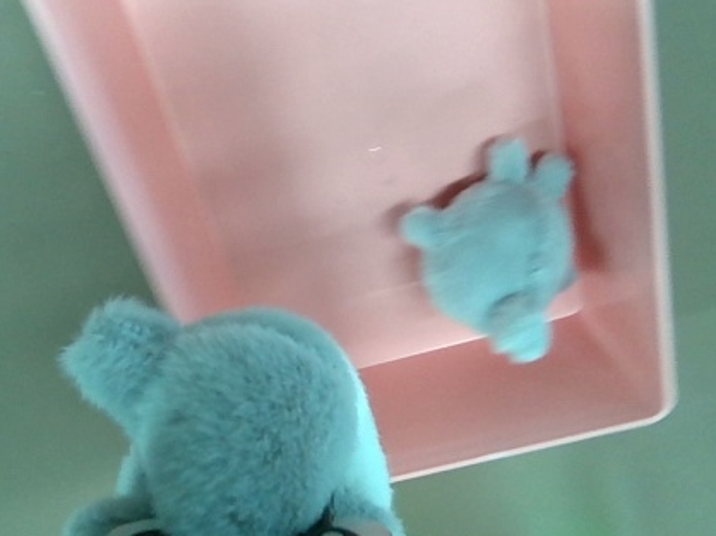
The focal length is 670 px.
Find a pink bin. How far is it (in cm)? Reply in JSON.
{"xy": [348, 59], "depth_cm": 36.7}
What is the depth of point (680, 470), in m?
0.51
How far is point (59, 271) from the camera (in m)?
0.42
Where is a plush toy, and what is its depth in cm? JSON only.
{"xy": [244, 434], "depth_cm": 11.9}
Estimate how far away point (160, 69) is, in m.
0.37
